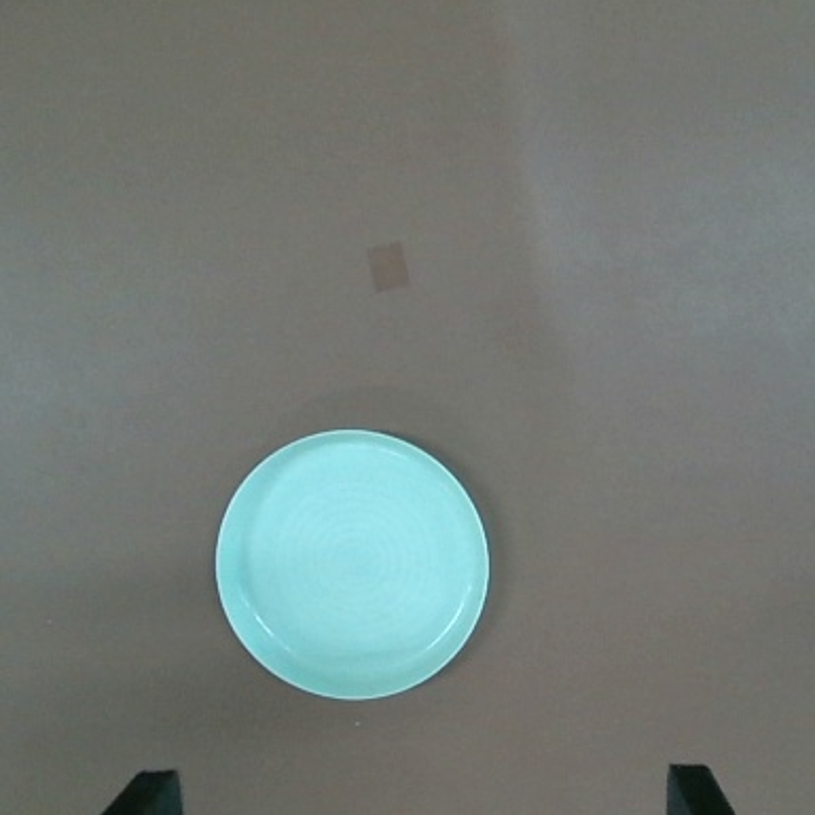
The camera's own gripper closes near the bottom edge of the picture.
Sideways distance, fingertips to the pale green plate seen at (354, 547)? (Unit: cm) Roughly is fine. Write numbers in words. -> Left: eight centimetres
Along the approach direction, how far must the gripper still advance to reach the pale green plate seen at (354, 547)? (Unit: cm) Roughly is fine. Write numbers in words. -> Forty centimetres
